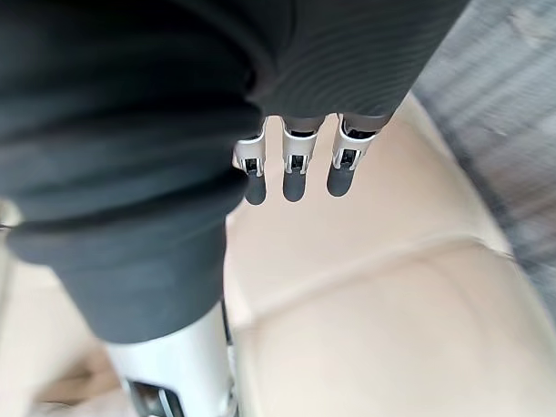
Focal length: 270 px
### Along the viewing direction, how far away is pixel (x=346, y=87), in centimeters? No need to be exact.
Estimated at 8 centimeters.

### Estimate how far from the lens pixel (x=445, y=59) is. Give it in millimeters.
Estimated at 656 millimeters.

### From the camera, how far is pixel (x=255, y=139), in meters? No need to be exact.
Its depth is about 0.13 meters.

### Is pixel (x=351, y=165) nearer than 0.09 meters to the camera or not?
no

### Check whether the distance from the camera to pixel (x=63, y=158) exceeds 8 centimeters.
no

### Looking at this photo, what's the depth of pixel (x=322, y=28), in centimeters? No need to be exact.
Maybe 6 centimeters.

